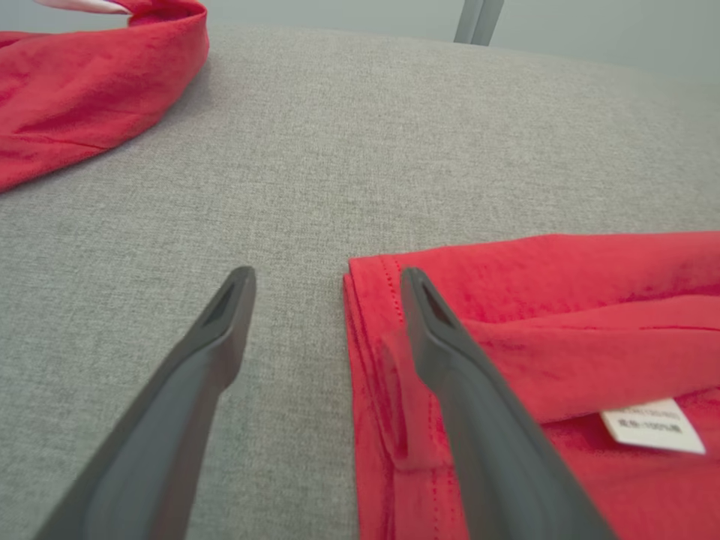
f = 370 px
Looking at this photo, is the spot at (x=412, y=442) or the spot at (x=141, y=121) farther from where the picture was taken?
The spot at (x=141, y=121)
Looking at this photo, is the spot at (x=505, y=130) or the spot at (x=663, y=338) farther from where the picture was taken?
The spot at (x=505, y=130)
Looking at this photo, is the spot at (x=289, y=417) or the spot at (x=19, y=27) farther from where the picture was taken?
The spot at (x=19, y=27)
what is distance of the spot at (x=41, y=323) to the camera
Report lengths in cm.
12.5 cm
